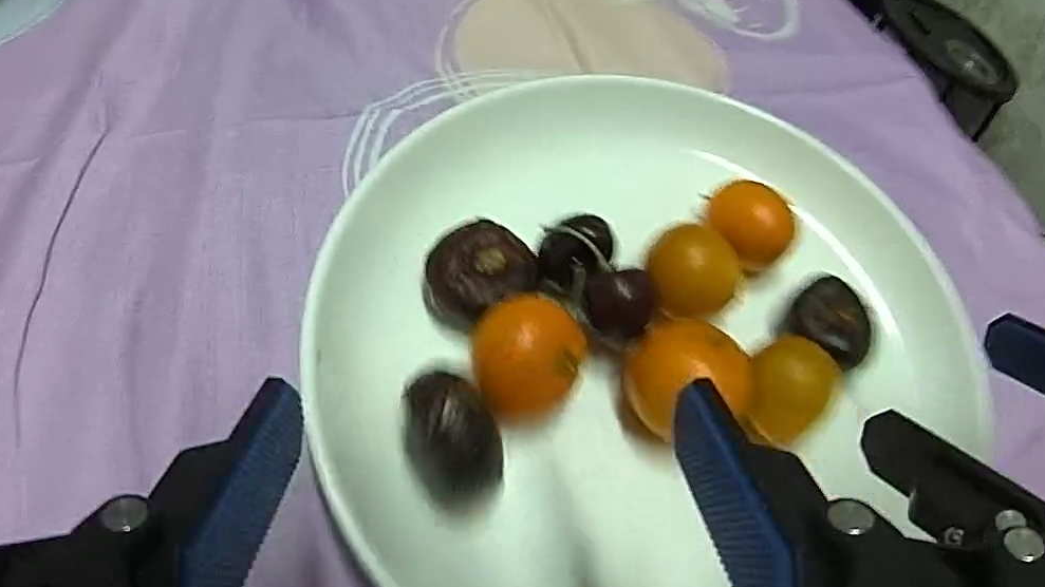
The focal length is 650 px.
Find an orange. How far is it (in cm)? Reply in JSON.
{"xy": [528, 345], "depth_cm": 18.7}
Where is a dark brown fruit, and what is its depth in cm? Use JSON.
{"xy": [476, 264], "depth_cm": 21.9}
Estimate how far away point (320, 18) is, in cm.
34.6
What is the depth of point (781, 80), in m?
0.347
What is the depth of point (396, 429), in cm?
19.4
